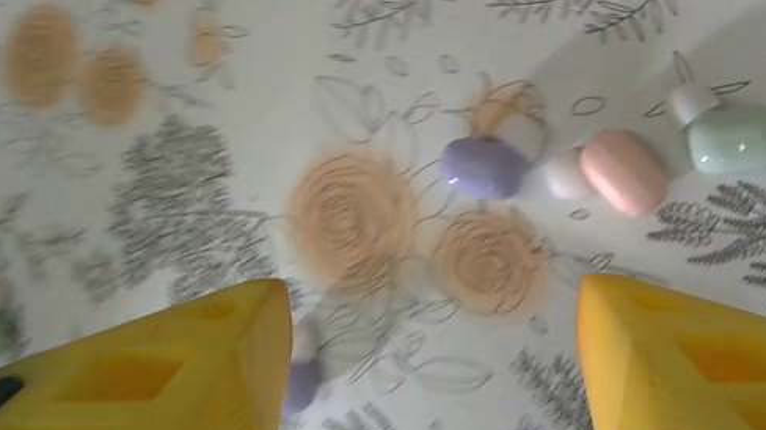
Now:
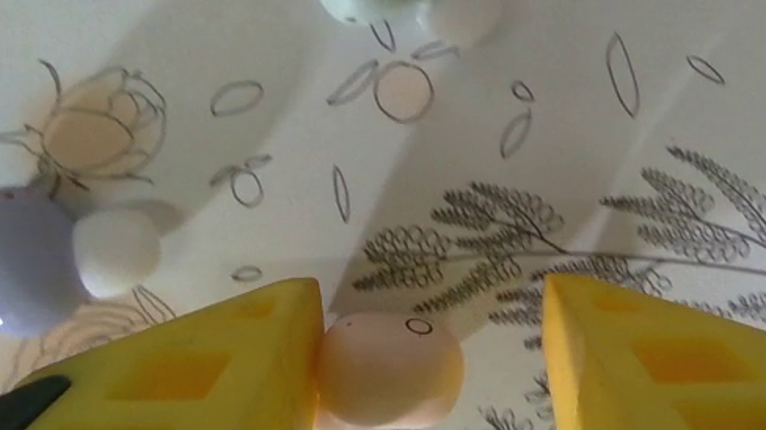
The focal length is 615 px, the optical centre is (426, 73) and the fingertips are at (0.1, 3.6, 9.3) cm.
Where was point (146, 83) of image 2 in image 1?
[537, 91]
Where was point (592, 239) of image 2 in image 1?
out of view
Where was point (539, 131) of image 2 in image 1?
out of view
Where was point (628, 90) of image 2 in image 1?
out of view
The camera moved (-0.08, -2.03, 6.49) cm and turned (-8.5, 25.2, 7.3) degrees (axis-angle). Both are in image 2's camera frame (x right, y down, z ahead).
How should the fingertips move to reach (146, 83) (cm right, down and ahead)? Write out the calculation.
In image 1: (537, 91)
Lens distortion: small
With the camera's turn undone = (537, 91) rotated by (8.5, -25.2, -7.3) degrees = (257, 1)
Parallax in x = 257 - 146 = 111 px
Pixels from centre = 257 - 426 = -169 px
Depth = (focal length × move right - pixels from centre × move ahead) / parallax = (615 × (-0.08) - (-169) × 6.49) / 111 = (-49.2 - (-1096.81)) / 111 = 1047.61 / 111 = 9.4 cm
Right of the camera = (x - centre x) × depth / focal length = (146 - 426) × 9.4 / 615 = -4.3 cm
Down from the camera = (y - centre y) × depth / focal length = (83 - 73) × 9.4 / 615 = 0.2 cm
From the fingertips = (right, down, depth) - fingertips = (-4.3, 0.2, 9.4) - (0.1, 3.6, 9.3) = (-4.4, -3.4, 0.1) cm
Between the fingers? no
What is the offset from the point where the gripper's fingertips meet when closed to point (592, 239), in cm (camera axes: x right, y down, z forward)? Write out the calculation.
In image 1: out of view, so can't triangulate
Depth by eye ≈ 9.8 cm
Right of the camera = (x - centre x) × depth / focal length = (592 - 426) × 9.8 / 615 = 2.6 cm
Down from the camera = (y - centre y) × depth / focal length = (239 - 73) × 9.8 / 615 = 2.6 cm
From the fingertips = (right, down, depth) - fingertips = (2.6, 2.6, 9.8) - (0.1, 3.6, 9.3) = (2.5, -1.0, 0.5) cm
Between the fingers? maybe
